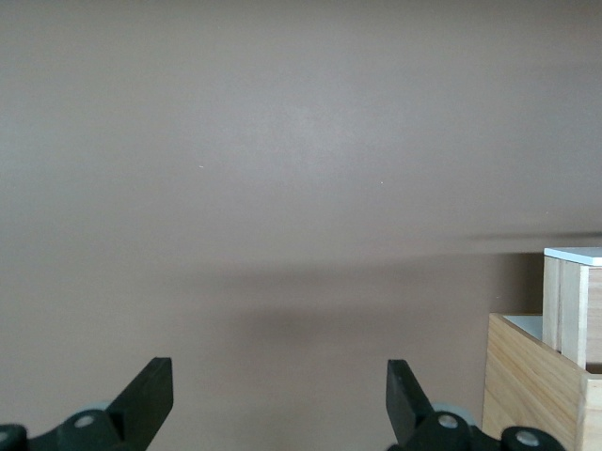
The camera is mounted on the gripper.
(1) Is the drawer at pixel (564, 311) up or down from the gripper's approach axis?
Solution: down
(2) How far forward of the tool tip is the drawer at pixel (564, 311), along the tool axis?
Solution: 0.253 m
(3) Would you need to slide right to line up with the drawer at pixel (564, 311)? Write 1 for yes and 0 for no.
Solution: 1
